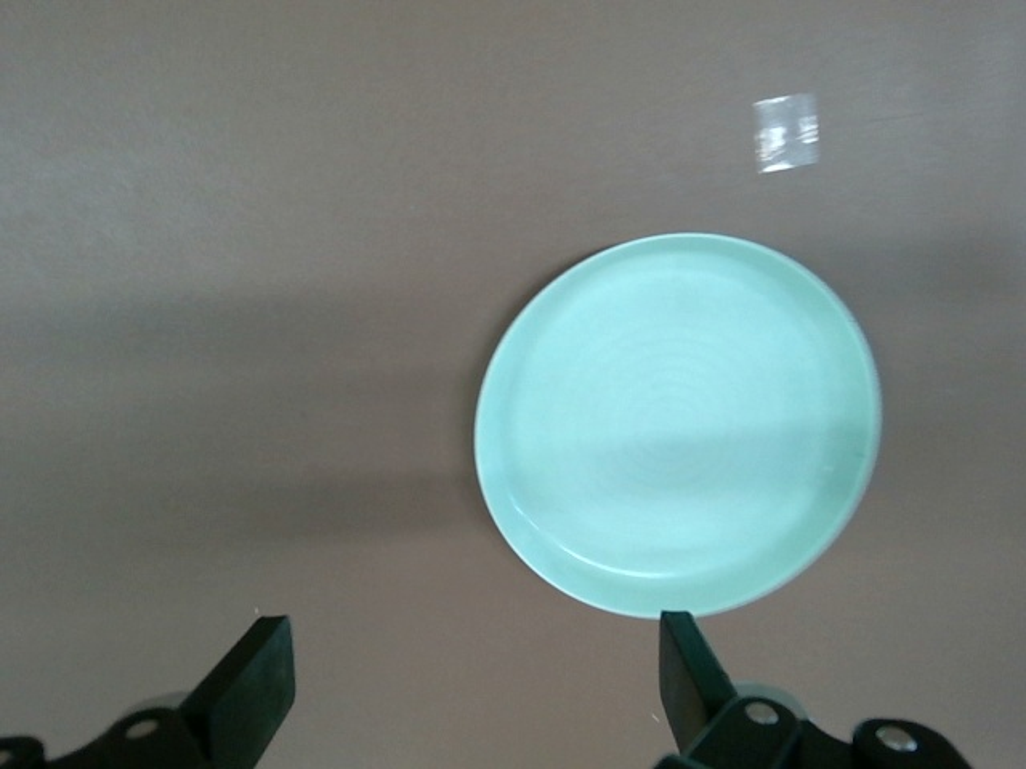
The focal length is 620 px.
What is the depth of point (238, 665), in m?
0.125
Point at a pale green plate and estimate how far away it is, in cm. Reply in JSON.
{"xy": [678, 425], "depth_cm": 30.3}
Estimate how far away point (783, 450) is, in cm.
30.6
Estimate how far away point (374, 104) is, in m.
0.266
